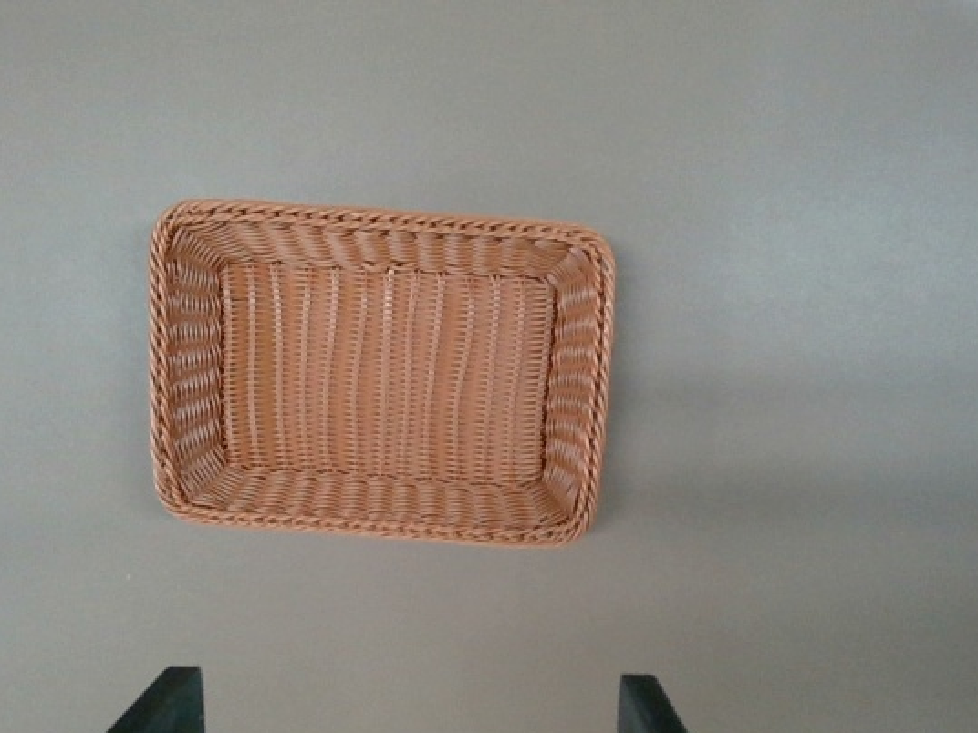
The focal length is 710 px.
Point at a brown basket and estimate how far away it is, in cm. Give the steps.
Location: (371, 372)
Edge pixels: (153, 356), (606, 388)
Size in the image = sqrt((606 - 153)^2 + (388 - 356)^2) = 454 px
True size ≈ 34.2 cm
Distance from the camera = focal length * true size / size in the image = 710 * 34.2 / 454 = 53.5 cm
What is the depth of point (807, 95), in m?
0.556
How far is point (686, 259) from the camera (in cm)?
57.7
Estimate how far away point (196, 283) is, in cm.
55.6
